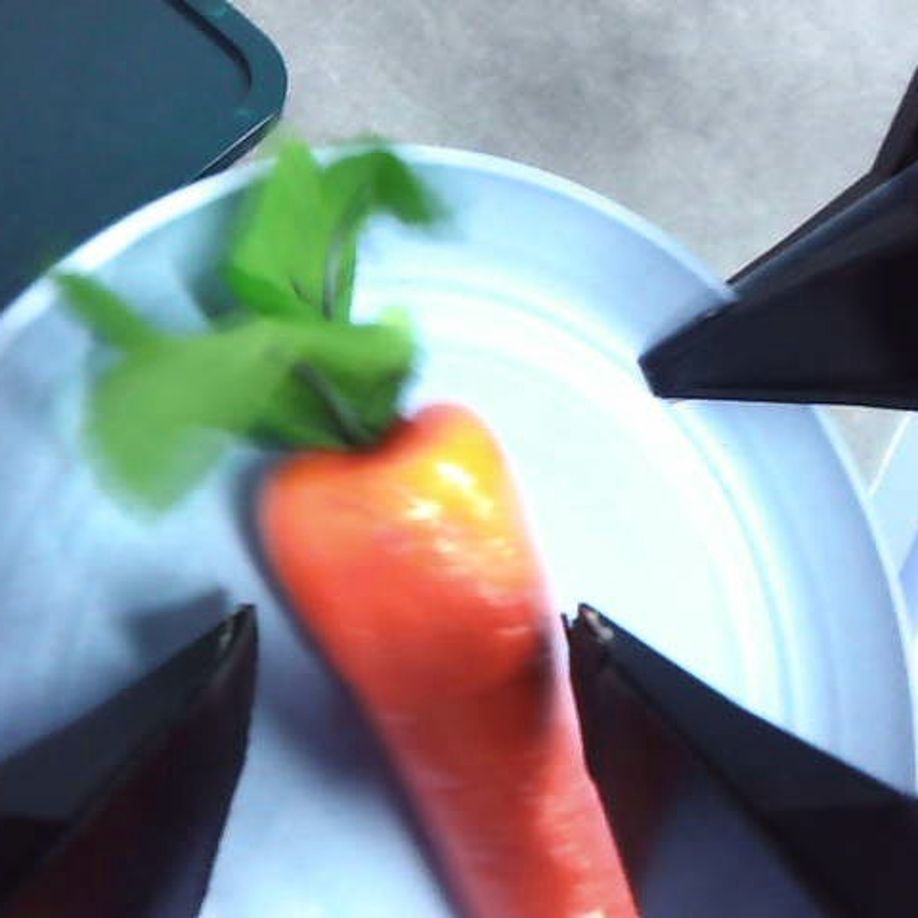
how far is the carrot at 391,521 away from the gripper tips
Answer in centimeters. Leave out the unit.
2.6
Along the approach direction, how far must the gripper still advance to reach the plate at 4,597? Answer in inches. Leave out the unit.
0.9
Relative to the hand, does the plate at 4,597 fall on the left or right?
left
